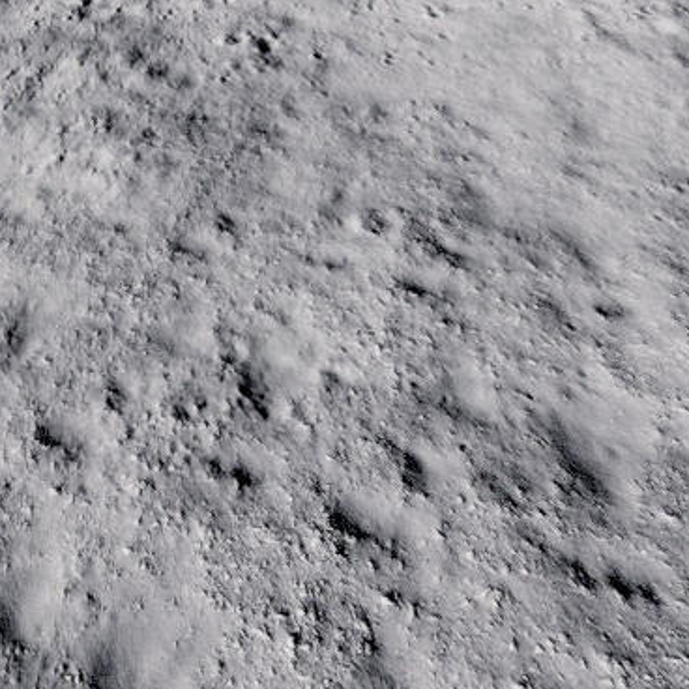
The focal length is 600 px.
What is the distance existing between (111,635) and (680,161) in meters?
12.4

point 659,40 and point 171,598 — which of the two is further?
point 659,40

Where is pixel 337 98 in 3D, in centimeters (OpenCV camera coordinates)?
(-20, -581, 1380)

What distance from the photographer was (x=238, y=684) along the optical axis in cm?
589

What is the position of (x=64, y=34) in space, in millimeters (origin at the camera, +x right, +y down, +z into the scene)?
(-8487, -9436, 16450)

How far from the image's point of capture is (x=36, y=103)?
45.3 ft

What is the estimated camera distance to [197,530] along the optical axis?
6.90m

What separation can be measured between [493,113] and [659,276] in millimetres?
5417

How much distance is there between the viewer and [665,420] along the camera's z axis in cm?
824

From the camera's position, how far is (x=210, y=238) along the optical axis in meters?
10.5

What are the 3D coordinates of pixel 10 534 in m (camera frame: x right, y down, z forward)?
(-3.96, 2.25, 6.75)

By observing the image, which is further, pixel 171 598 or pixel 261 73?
pixel 261 73

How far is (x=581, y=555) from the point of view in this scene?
6976 millimetres

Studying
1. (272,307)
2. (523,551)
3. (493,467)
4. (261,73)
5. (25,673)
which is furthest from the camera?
(261,73)

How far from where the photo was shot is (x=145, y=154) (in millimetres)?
12300

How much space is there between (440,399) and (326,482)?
6.53ft

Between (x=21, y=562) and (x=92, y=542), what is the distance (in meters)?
0.81

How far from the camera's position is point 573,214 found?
11110 millimetres

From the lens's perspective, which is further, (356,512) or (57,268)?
(57,268)

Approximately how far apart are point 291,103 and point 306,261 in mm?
5535

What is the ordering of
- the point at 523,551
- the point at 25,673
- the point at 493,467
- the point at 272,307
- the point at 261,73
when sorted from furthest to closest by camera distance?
the point at 261,73, the point at 272,307, the point at 493,467, the point at 523,551, the point at 25,673

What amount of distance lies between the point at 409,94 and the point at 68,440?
10759mm

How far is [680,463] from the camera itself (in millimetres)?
7831
